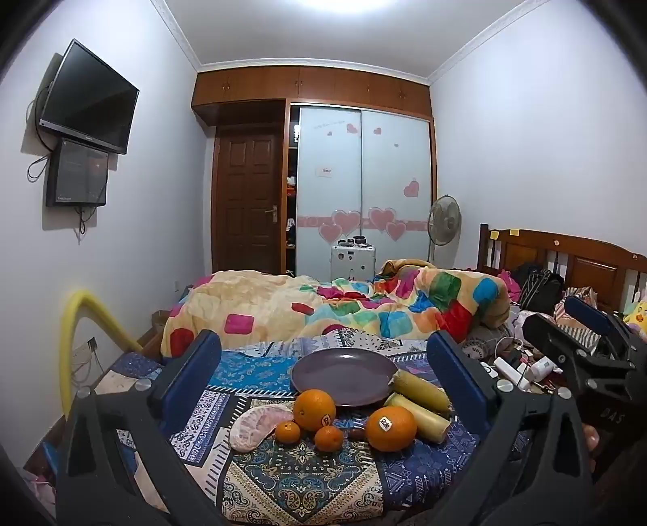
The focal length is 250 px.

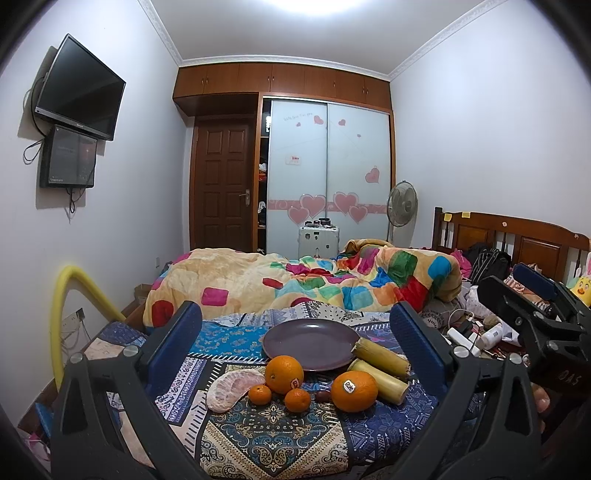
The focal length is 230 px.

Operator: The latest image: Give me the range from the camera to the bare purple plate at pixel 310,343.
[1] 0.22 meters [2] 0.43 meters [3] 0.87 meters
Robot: [2] 0.43 meters
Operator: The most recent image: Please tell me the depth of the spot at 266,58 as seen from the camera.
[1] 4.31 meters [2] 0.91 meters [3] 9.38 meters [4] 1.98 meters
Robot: [4] 1.98 meters
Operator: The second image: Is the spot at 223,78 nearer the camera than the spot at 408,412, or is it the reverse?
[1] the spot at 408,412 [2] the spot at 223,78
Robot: [1] the spot at 408,412
